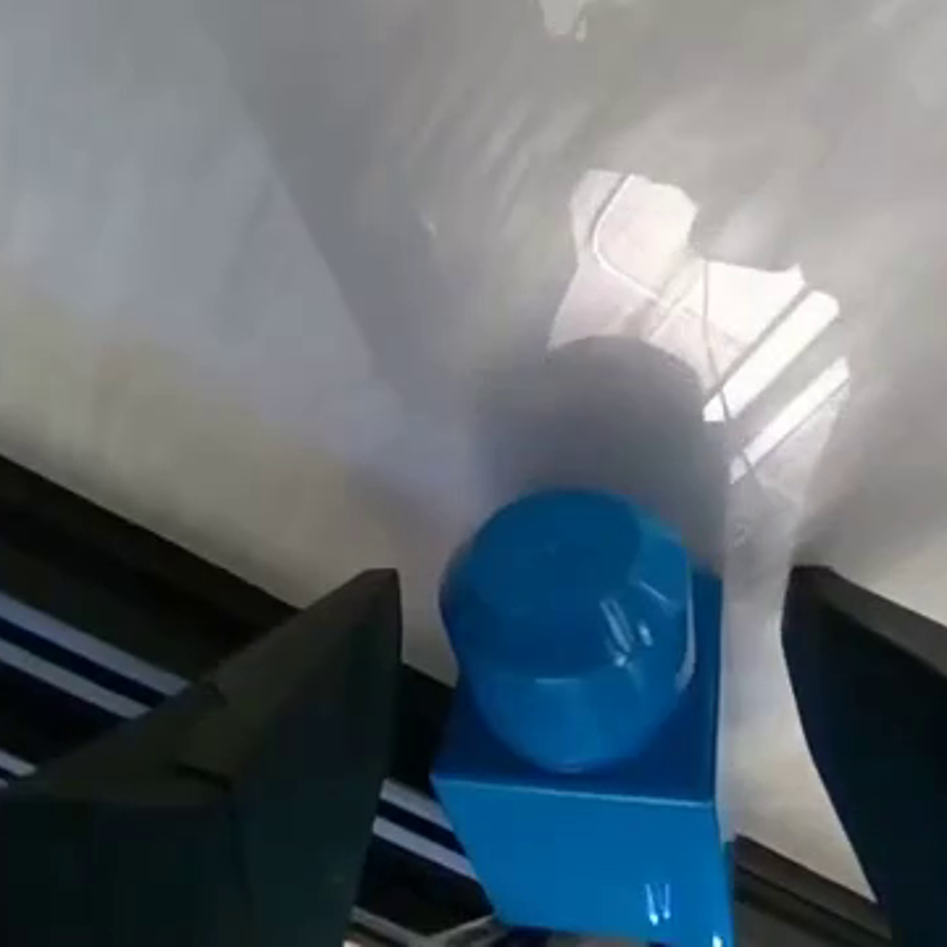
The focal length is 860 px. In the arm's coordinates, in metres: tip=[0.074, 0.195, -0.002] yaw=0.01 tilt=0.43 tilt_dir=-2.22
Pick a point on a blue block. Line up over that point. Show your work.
Blue block: at (580, 695)
Spot straight below the gripper: (592, 618)
Offset right in the image ≈ 0.003 m
Offset up in the image ≈ 0.015 m (measured in the arm's xy plane; from this camera angle, the point appears below the landing spot)
Image right, in the arm's axes = (cos(yaw), sin(yaw)) = (cos(0.01), sin(0.01)) = (1.000, 0.010)
Image up, in the arm's axes = (-sin(yaw), cos(yaw)) = (-0.010, 1.000)
Move = offset right × image right + offset up × image up = 0.003 × (1.000, 0.010) + 0.015 × (-0.010, 1.000) = (0.003, 0.015) m
Target = tip + move = (0.074, 0.195) + (0.003, 0.015) = (0.077, 0.210) m
Length of the move = √(0.003² + 0.015²) = 0.015 m
Lined up to begin with (within 0.02 m)? 0.015 < 0.02, so yes
